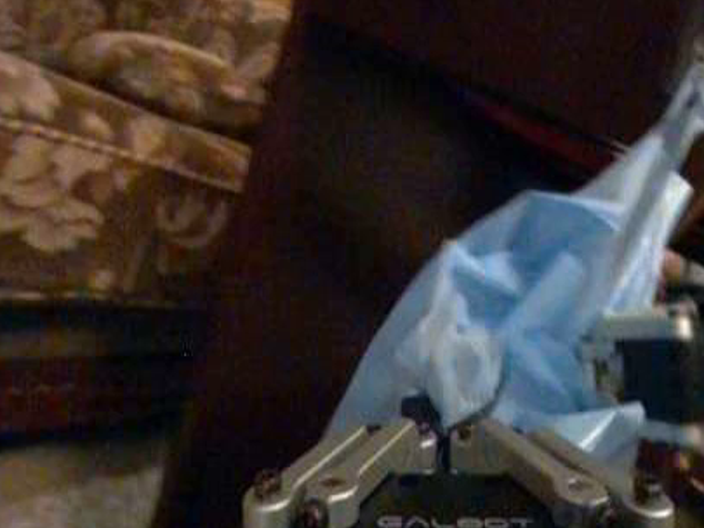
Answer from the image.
1. The point at [223, 473] is how far from the camera? Reply in plain English.
668 mm or so.
2. Between the point at [223, 473] and the point at [77, 92], how far is it? Reply in plain English.
Best guess: 479 mm.
3. What's the depth to the point at [84, 238]? Reply in plain English.
826 mm or so.
4. Report the depth value at the point at [131, 214]. Reply in plain English.
That's 875 mm.
5. How far does the camera sit from the point at [697, 51]? Reply in plain English.
Maybe 376 mm.
6. What's the distance from my viewpoint to the point at [46, 212]? Reply in plain English.
Around 779 mm.
7. what is distance of the point at [35, 184] to the camera
Reply in plain English.
Close to 765 mm.
8. Estimate the camera's range to the point at [77, 92]. Reply in plain English.
I'd say 850 mm.
